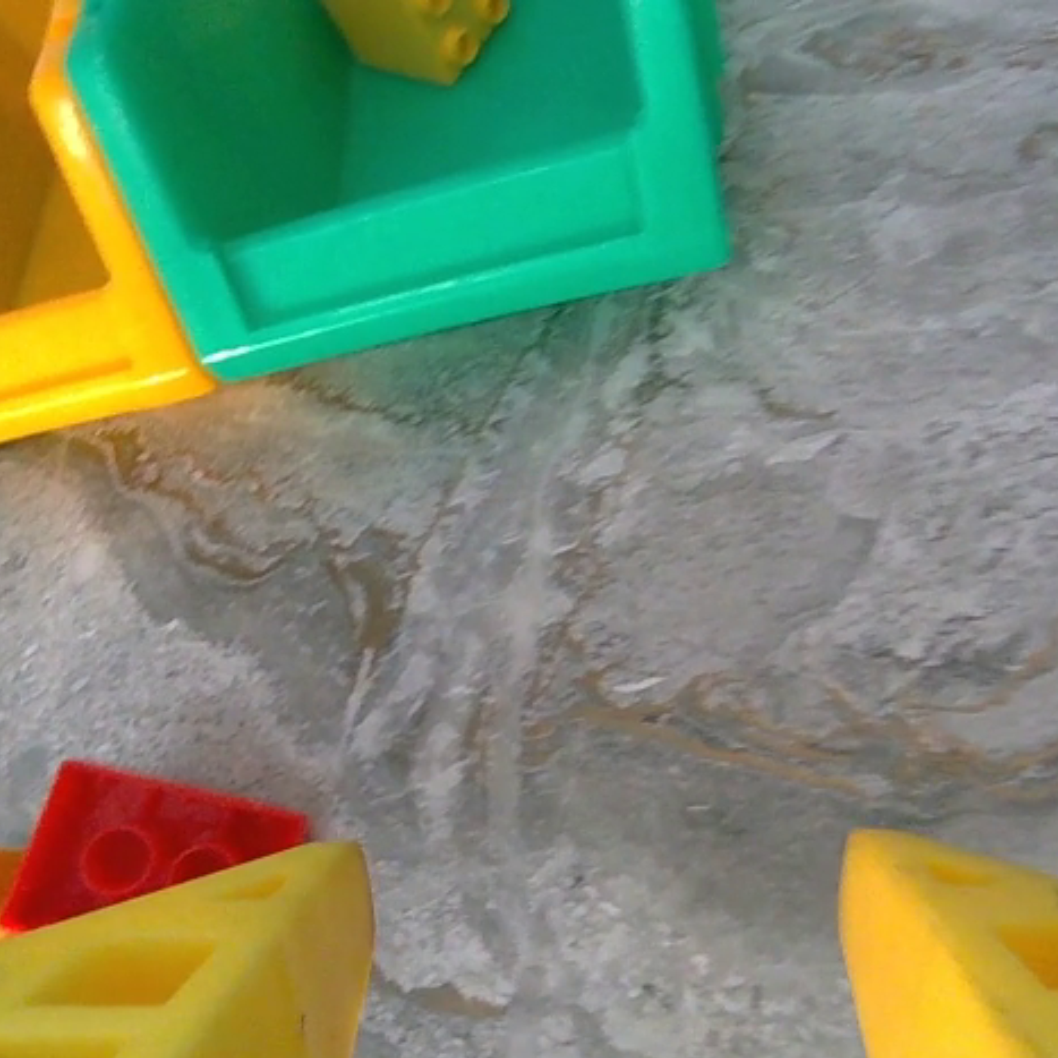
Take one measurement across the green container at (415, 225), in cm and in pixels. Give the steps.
Physical size ≈ 12.2 cm
Opposite edges: (123, 190), (719, 190)
Size in pixels = 719 − 123 = 596 px
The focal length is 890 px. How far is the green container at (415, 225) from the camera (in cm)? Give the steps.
Distance from the camera = focal length × physical size ÷ size in pixels = 890 × 12.2 ÷ 596 = 18.2 cm
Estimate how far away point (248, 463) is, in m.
0.23
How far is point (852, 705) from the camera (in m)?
0.16
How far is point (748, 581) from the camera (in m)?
0.17
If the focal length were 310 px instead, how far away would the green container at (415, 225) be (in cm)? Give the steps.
Distance from the camera = focal length × physical size ÷ size in pixels = 310 × 12.2 ÷ 596 = 6.3 cm
